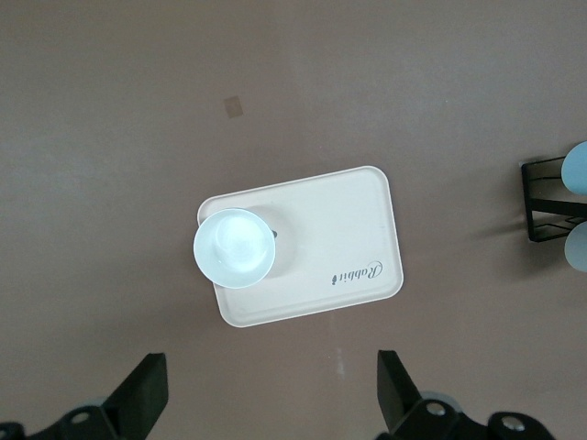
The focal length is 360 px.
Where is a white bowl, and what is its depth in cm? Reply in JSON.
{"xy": [233, 242], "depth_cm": 55.7}
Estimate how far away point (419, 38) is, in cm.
53.5
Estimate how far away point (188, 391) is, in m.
0.609
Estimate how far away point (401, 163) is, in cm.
56.2
